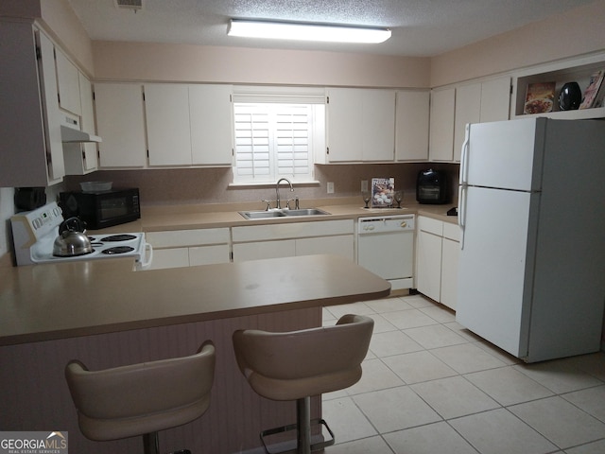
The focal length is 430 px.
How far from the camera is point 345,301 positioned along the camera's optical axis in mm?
1677

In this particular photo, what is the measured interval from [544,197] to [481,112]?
129 cm

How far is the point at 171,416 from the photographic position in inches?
53.7

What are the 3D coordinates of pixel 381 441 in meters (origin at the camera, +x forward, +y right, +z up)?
(2.23, 0.41, -1.12)

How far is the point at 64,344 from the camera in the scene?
1.72 metres

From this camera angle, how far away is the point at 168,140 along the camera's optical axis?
148 inches

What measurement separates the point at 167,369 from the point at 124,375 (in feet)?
0.39

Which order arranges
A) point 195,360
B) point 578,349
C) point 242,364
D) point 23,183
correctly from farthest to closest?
1. point 578,349
2. point 23,183
3. point 242,364
4. point 195,360

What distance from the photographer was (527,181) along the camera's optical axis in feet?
9.05

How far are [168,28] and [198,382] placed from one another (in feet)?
9.24

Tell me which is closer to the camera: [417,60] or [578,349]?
[578,349]

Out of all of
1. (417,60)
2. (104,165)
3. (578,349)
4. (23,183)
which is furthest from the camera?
(417,60)

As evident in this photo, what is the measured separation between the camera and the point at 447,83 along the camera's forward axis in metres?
4.19

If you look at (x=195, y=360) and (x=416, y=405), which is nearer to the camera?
(x=195, y=360)

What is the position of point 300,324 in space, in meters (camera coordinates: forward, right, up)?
(2.02, -0.01, -0.46)

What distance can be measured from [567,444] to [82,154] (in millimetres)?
3346

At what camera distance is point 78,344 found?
1732 mm

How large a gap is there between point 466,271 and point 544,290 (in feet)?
1.93

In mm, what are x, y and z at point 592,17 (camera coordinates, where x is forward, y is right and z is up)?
(2785, 1887, 1364)

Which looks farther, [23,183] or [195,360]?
[23,183]

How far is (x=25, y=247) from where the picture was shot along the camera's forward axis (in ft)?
7.85

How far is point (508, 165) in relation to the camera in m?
2.89

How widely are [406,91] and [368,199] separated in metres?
1.16
